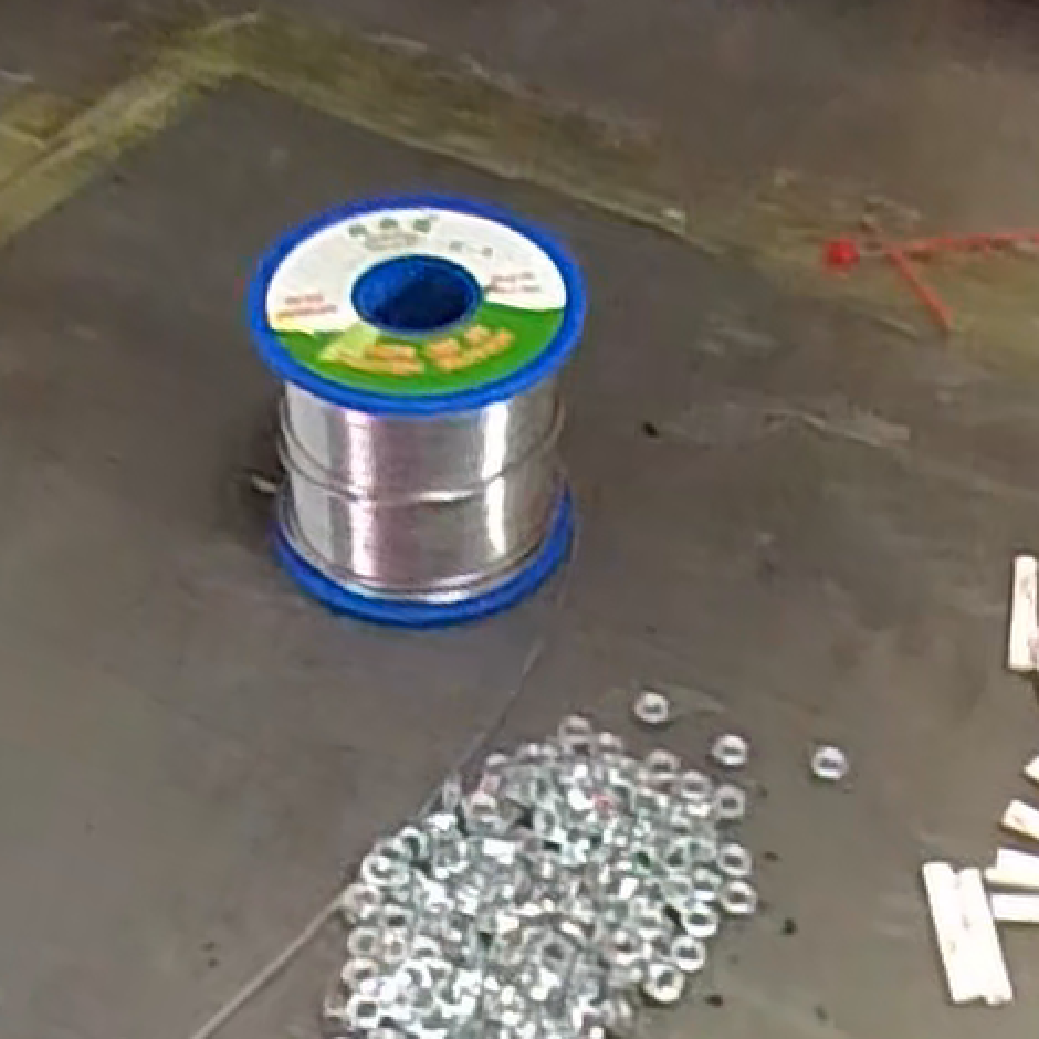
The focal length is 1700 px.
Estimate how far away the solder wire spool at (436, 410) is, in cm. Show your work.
Edges: (414, 194), (414, 626)
Physical size ≈ 9.1 cm
Size in pixels = 626 − 194 = 432 px
Depth = focal length × physical size ÷ size in pixels = 1700 × 9.1 ÷ 432 = 35.8 cm
